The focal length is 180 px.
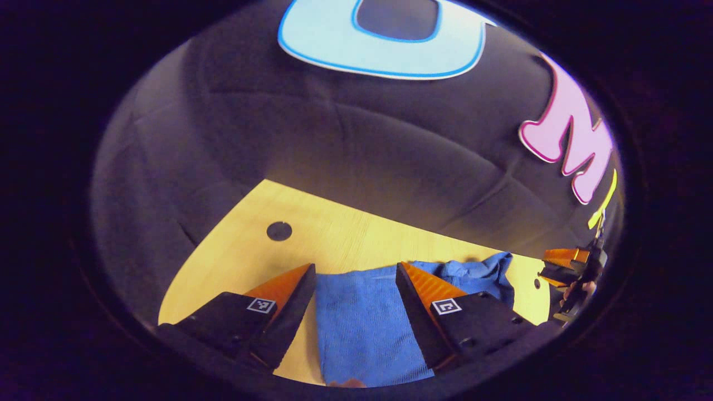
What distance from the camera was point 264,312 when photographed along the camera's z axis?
2.48 inches

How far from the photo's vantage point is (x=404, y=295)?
0.115 m

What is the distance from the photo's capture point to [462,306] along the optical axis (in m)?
0.065

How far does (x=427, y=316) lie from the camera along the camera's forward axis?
2.71 inches

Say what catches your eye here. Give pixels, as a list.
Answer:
- wooden table [334, 228]

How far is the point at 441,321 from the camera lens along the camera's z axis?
0.057 m

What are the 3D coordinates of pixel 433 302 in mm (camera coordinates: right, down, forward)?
(41, 58, 74)

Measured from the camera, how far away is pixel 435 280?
10.9 cm

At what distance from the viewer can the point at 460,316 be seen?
5.7 centimetres

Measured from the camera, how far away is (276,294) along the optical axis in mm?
89
